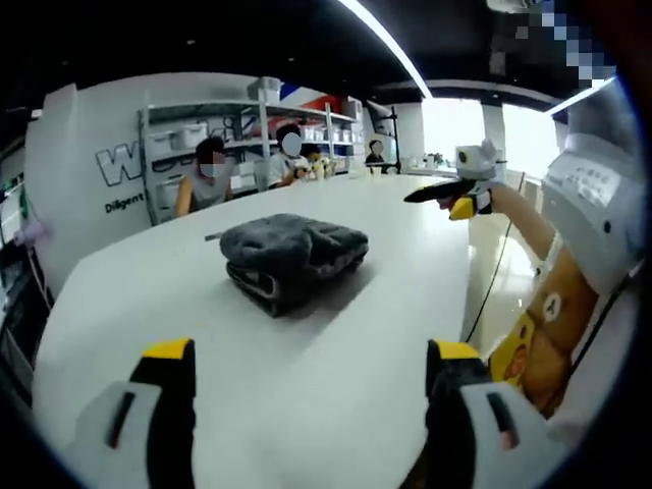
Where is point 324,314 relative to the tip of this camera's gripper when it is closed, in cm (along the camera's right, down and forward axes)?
(0.7, 3.3, 12.5)

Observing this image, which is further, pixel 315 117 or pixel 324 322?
pixel 315 117

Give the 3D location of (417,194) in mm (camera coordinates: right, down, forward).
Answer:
(191, -99, 387)

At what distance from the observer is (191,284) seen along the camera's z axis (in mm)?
328

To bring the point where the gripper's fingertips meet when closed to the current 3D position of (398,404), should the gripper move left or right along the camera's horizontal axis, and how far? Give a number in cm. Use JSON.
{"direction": "right", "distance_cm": 6.5}

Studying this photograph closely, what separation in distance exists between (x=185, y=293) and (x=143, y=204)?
2.727 m

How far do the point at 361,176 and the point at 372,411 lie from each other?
170.2 cm

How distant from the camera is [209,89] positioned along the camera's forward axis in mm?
2387

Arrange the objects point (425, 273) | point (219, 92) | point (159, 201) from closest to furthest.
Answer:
point (425, 273)
point (159, 201)
point (219, 92)

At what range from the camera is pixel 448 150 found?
4.782 meters

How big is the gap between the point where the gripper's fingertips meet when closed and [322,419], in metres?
0.085

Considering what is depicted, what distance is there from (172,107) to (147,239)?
2092mm

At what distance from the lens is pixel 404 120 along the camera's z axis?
537.6cm

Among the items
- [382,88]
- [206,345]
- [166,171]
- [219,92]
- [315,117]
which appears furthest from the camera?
[382,88]

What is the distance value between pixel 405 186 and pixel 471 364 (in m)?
1.182

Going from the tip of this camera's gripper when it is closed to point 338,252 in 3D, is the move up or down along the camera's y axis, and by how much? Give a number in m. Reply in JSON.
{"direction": "up", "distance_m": 0.041}

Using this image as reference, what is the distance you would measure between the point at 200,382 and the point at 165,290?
23.3 centimetres

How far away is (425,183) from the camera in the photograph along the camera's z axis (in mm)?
1205

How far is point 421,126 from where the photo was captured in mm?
5112

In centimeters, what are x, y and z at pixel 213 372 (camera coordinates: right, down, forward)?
(-10.7, 12.8, 16.8)

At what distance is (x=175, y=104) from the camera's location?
5.307 ft

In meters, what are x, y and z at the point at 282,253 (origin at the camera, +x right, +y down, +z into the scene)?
(-0.042, 0.010, 0.234)

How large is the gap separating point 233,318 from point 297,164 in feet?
6.531

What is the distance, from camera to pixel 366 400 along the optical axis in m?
0.138

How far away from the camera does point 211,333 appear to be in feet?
0.725

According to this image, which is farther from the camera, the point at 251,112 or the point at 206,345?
the point at 251,112
